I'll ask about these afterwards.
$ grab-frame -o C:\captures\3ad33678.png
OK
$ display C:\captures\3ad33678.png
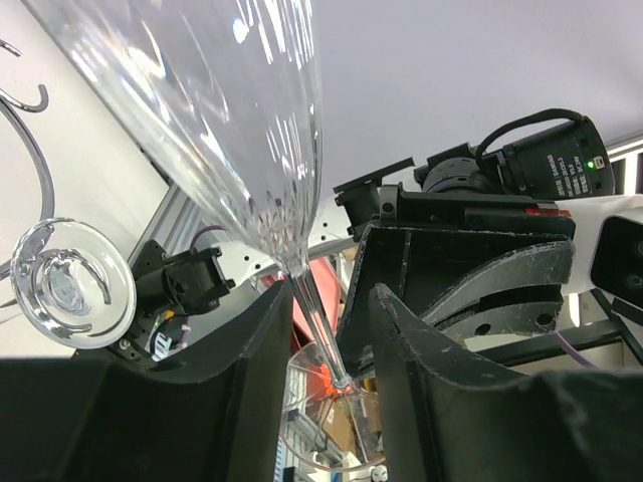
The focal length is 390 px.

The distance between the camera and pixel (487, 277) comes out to 179mm.
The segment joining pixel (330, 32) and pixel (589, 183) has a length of 524mm.
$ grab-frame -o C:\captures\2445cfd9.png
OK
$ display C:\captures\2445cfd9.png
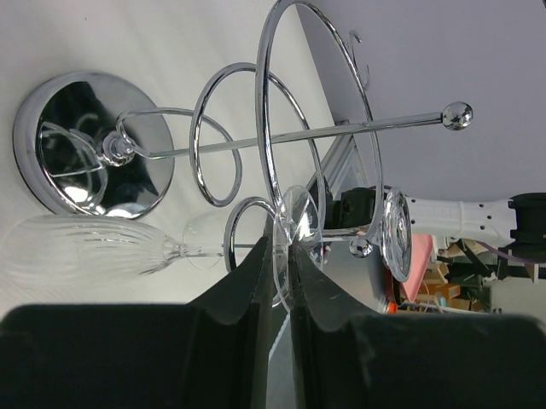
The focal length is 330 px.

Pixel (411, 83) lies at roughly 702mm from the camera.
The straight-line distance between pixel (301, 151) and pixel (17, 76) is 455mm.
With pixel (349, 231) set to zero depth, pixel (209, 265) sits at -123mm.
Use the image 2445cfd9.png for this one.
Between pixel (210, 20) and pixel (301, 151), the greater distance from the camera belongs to pixel (301, 151).
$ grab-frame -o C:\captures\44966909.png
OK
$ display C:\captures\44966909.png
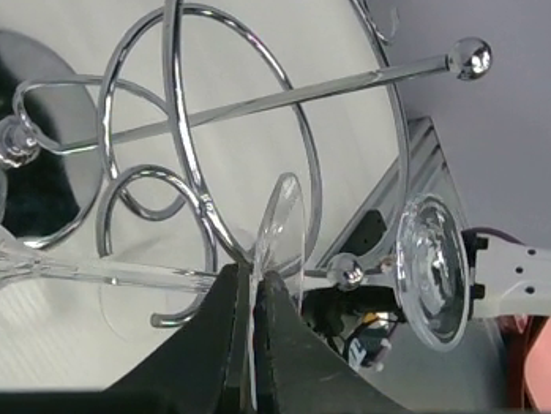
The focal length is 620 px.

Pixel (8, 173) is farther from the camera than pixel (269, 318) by 260mm.
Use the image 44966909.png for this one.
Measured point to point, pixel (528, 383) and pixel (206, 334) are 980mm apart.
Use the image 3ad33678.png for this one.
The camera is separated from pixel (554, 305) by 191mm.
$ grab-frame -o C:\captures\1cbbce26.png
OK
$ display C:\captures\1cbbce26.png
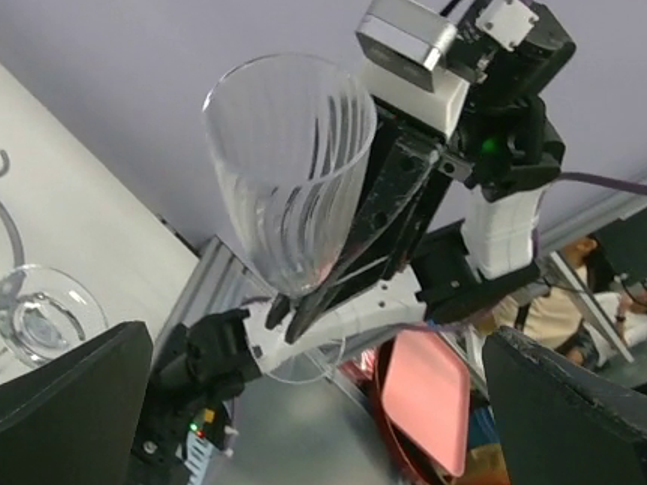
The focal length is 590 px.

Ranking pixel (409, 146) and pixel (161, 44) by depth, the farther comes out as pixel (161, 44).
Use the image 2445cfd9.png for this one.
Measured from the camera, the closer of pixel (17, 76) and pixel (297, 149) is pixel (17, 76).
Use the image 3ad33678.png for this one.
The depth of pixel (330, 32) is 634mm.
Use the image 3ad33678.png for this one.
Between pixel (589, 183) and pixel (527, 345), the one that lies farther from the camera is pixel (527, 345).
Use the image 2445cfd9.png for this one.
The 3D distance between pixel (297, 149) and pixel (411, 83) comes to 301mm.
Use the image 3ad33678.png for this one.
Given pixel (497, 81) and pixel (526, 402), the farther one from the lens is pixel (497, 81).
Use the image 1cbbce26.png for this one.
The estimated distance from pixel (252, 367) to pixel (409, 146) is 388mm.
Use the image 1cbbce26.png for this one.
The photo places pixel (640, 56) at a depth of 737mm.
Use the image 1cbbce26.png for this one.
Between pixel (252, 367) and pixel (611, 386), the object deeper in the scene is pixel (252, 367).
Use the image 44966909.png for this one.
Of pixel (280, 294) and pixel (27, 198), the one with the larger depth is pixel (27, 198).
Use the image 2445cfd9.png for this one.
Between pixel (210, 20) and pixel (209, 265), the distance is 328mm.
